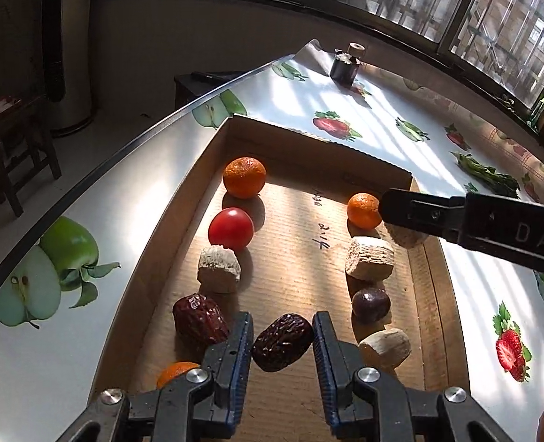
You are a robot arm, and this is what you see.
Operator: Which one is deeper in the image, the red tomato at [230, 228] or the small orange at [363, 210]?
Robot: The small orange
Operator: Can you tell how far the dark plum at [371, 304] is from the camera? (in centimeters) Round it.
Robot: 18 centimeters
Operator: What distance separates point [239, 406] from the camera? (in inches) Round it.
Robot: 3 inches
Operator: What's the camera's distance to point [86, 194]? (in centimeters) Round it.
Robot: 18 centimeters
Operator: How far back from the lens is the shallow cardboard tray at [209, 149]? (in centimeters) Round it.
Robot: 23 centimeters
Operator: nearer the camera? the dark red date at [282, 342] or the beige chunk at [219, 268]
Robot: The dark red date
